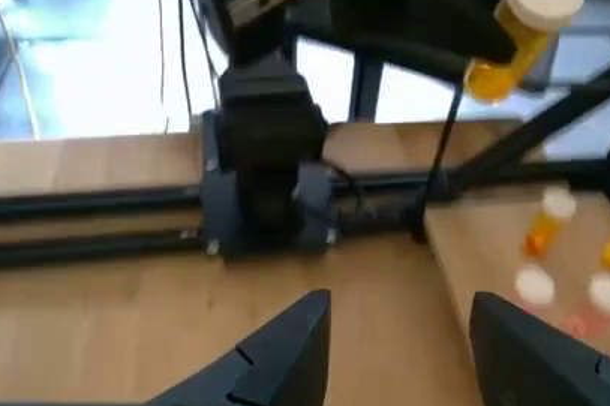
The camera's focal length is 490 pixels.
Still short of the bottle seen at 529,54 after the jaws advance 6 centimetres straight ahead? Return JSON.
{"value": true}
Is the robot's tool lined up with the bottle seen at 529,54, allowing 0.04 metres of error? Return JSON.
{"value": false}
